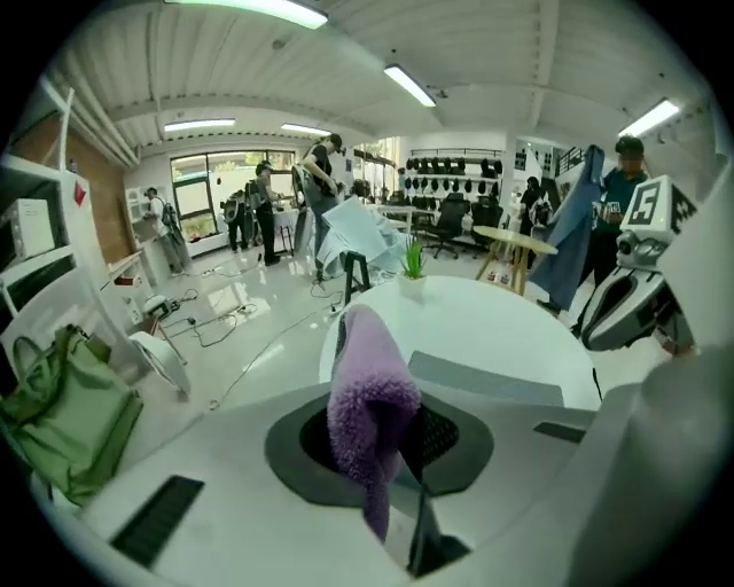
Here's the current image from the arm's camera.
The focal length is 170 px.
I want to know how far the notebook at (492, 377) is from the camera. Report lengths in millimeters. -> Roughly 180 mm.
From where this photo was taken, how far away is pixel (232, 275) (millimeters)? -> Around 2188 mm.
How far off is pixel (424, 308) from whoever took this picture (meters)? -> It's about 0.337 m away.
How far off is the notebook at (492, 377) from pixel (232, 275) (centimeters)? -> My estimate is 300.9 cm.
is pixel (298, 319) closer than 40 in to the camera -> No
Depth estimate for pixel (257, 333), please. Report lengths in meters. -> Pixel (257, 333) sits about 1.235 m away.
